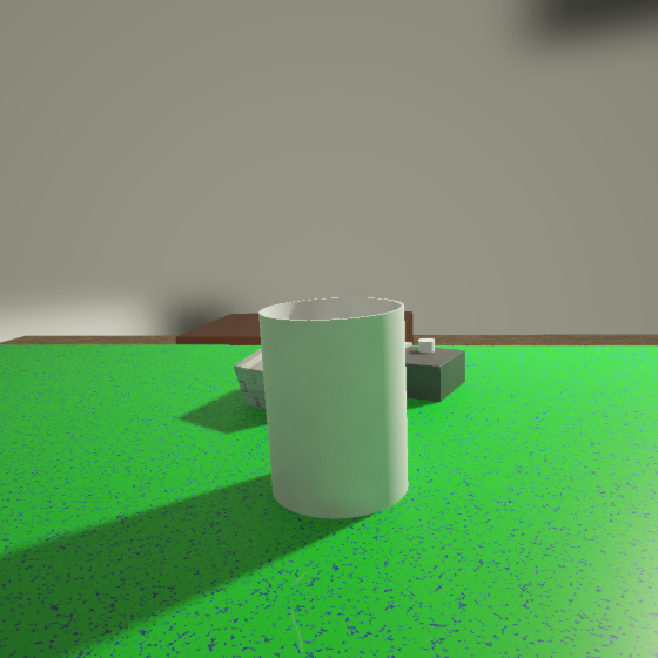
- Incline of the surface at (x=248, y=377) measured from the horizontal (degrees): 75
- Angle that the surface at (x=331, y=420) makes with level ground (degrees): 90
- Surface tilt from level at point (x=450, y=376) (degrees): 90
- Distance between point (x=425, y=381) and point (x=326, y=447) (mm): 190
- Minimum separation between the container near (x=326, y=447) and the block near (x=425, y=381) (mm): 117
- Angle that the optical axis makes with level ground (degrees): 11
